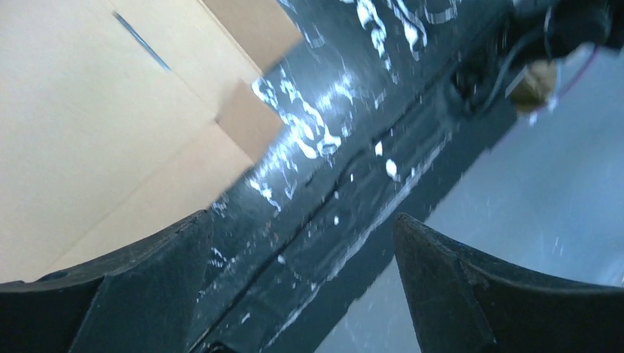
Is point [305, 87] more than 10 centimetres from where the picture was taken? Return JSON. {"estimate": true}
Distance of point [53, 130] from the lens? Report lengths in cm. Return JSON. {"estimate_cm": 27.4}
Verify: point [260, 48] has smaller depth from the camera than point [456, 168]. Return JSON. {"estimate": true}
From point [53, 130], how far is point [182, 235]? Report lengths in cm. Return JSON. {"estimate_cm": 24.7}
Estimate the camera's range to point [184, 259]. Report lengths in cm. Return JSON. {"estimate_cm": 11.5}
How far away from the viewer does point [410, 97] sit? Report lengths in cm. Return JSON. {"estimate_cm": 37.5}
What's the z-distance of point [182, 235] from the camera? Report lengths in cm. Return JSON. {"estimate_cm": 11.3}
